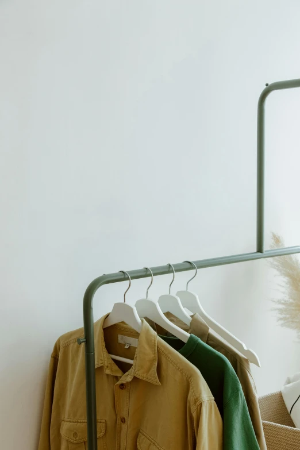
I'd like to know which is nearer the camera: the hanger hook at 130,283 or the vertical metal pole at 260,176.
Answer: hanger hook
Give an estimate of the overall length of the vertical metal pole at 260,176. I need it in metres. No need to be exact. Leave out the unit.
Answer: 0.5
Tell me how far it is between the hanger hook at 130,283 and the pocket flap at 79,430. I need it in metres. No need to be exact. Leave out the unit.
Answer: 0.4
